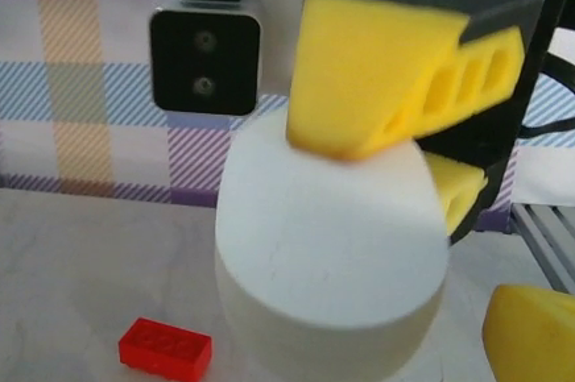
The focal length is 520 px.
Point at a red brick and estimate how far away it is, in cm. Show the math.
Position in the image: (162, 349)
Endpoints: (123, 337), (209, 364)
Size in the image = sqrt((209 - 123)^2 + (364 - 337)^2) = 90 px
Physical size ≈ 6.8 cm
Depth = focal length * physical size / size in the image = 520 * 6.8 / 90 = 39.3 cm
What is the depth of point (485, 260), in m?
0.516
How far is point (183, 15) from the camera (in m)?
0.183
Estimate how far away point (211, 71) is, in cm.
19.0
